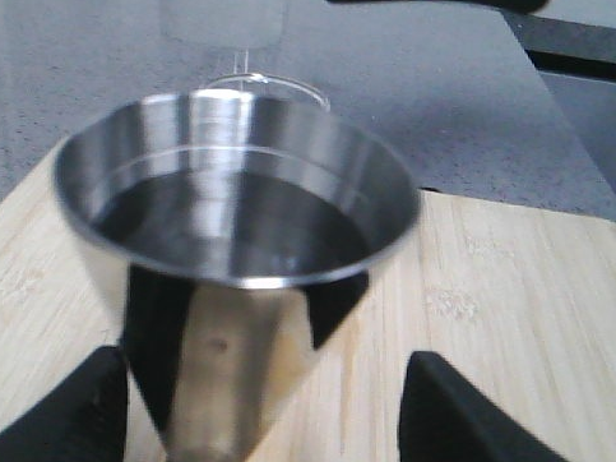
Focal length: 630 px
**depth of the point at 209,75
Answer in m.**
0.444m

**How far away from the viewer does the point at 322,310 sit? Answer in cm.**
7.5cm

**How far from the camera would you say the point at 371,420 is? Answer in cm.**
19.5cm

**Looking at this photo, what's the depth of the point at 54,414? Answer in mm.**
85mm

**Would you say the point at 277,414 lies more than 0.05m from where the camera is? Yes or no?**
Yes

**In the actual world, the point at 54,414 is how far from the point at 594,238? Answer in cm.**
27.5cm

